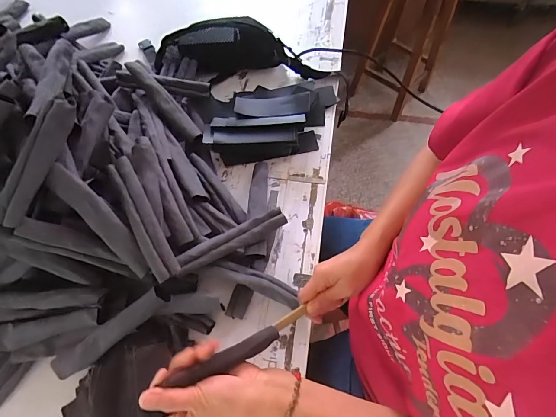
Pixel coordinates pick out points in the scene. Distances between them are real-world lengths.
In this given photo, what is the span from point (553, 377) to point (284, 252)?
394 millimetres

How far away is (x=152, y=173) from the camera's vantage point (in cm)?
49.7

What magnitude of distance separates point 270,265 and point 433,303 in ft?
1.004

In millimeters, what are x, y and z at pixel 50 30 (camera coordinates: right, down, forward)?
(-462, -361, 662)

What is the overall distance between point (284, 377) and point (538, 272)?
26.7cm

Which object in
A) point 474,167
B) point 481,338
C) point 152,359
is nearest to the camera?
point 481,338

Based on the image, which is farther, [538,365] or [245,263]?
[245,263]

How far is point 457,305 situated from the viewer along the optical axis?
0.263 meters

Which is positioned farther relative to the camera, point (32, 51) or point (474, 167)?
point (32, 51)

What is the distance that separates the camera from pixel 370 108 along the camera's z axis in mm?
1665

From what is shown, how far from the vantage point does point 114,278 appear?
0.494 metres

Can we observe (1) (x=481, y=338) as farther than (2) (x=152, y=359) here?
No

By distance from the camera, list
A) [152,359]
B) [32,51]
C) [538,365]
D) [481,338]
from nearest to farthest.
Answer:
[538,365] → [481,338] → [152,359] → [32,51]

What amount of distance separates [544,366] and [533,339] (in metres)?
0.015

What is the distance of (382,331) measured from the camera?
1.188 feet

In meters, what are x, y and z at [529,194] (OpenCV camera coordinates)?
(0.182, -0.011, 0.236)

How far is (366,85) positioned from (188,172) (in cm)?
137.8

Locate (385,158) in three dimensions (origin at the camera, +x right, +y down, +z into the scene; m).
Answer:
(0.502, -0.233, 1.521)

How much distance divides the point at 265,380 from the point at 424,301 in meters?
0.190

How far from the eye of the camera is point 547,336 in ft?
0.662

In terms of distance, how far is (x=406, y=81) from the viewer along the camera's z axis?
1.395 m

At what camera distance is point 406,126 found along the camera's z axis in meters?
1.580

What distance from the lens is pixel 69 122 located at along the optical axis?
0.440m
